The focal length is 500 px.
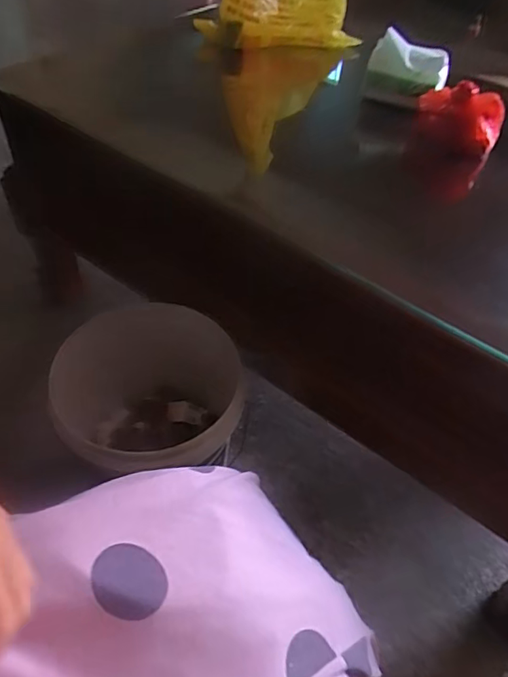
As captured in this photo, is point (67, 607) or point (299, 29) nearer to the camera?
point (67, 607)

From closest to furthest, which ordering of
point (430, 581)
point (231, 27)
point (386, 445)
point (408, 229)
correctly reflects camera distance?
point (386, 445) → point (430, 581) → point (231, 27) → point (408, 229)

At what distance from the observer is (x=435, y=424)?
697 mm

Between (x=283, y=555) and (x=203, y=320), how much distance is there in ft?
1.520

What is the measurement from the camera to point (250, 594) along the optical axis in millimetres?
368

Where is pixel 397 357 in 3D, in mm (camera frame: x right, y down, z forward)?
(196, 26, 677)

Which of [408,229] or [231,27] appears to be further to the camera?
[408,229]

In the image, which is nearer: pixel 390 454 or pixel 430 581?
pixel 390 454

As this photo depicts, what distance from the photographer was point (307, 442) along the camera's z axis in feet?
3.546

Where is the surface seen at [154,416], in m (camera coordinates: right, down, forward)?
(-0.188, 0.148, 0.939)

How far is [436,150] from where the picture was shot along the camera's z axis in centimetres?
86.0

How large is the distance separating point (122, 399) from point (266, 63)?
0.817 meters

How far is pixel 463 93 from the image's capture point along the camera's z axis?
2.682 ft

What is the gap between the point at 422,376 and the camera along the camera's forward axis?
668 millimetres

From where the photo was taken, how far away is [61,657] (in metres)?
0.313

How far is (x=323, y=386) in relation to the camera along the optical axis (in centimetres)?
82.7

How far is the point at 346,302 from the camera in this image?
67.6 centimetres

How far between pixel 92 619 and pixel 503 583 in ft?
2.806

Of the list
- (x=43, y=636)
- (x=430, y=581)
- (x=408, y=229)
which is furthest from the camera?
(x=408, y=229)

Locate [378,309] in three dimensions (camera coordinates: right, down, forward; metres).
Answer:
(0.161, -0.038, 0.642)

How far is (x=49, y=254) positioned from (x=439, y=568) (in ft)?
3.785

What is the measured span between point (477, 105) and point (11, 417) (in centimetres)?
97.0

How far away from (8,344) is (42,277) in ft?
0.659
